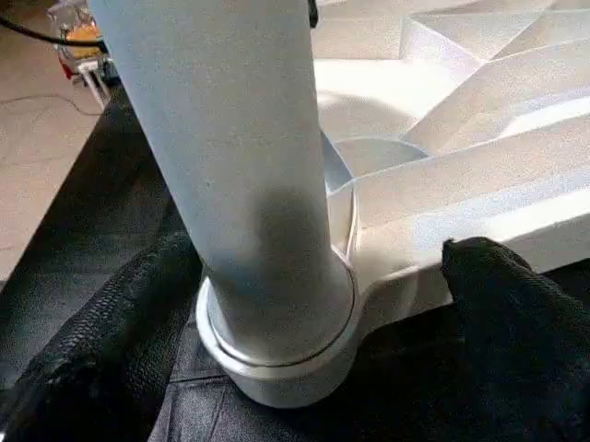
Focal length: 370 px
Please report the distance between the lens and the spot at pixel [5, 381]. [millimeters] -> ~156 millimeters
